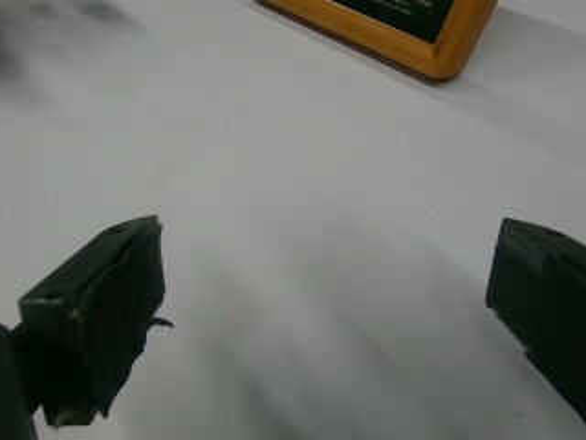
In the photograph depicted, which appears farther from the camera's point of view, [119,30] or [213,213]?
[119,30]

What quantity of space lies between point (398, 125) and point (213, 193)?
98mm

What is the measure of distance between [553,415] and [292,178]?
0.411 feet

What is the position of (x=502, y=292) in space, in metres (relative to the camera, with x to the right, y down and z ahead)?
(0.047, 0.016, 0.089)

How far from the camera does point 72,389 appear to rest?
0.207 ft

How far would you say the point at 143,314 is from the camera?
0.266 feet

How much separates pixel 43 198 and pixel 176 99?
8.7 cm

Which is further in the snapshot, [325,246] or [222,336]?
[325,246]

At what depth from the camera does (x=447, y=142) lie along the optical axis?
0.630 ft

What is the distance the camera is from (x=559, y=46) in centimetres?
24.2

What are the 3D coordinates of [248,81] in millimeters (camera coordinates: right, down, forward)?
(-26, -80, 231)

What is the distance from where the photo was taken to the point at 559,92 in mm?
213

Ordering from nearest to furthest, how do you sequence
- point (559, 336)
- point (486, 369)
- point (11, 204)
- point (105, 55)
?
point (559, 336) < point (486, 369) < point (11, 204) < point (105, 55)

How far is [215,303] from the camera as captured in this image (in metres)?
0.143

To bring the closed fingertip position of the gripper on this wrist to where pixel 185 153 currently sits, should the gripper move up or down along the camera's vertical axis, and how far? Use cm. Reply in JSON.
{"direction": "up", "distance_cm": 3.9}

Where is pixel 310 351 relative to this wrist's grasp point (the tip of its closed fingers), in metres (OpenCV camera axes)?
(-0.001, 0.037, 0.018)

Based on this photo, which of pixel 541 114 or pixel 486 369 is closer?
pixel 486 369

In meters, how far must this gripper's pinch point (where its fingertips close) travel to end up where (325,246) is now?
0.045

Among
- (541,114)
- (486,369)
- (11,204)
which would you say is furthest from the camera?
(541,114)

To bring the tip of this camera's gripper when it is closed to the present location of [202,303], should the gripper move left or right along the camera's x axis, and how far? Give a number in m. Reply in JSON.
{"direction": "left", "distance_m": 0.039}

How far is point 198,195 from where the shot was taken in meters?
0.176

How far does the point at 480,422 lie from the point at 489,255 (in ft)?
0.199

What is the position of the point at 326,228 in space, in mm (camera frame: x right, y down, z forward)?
(14, 3, 162)

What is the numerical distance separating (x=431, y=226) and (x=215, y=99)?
0.442ft

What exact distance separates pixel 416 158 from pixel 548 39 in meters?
0.146

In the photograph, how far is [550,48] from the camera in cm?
24.1

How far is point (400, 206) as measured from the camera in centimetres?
16.8
